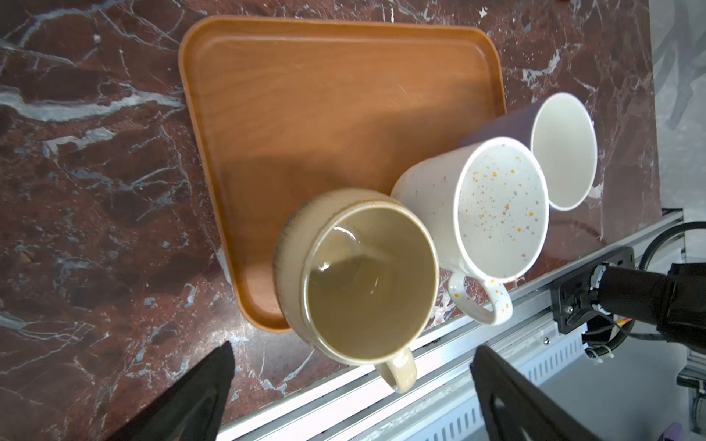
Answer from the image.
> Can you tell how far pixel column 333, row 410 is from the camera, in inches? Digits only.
8.9
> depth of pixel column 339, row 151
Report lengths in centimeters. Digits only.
21.9
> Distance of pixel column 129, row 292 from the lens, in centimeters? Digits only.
16.9
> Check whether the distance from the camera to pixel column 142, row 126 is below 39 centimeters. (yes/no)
yes
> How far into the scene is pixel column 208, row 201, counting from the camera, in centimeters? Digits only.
18.5
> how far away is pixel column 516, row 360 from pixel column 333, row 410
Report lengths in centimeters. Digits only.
23.8
